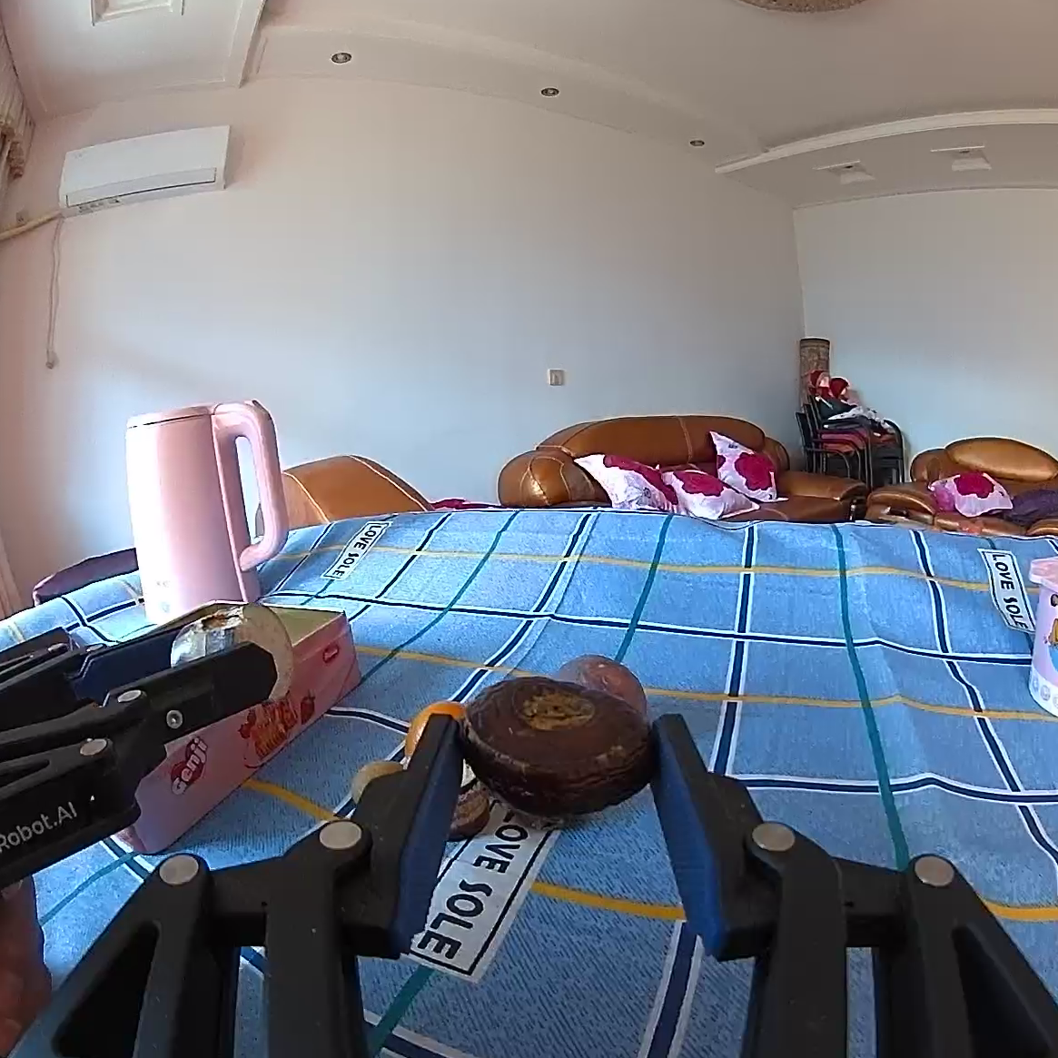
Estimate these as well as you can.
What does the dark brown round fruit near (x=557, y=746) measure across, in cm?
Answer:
3.7 cm
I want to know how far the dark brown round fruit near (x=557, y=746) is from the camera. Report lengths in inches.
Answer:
4.2 in
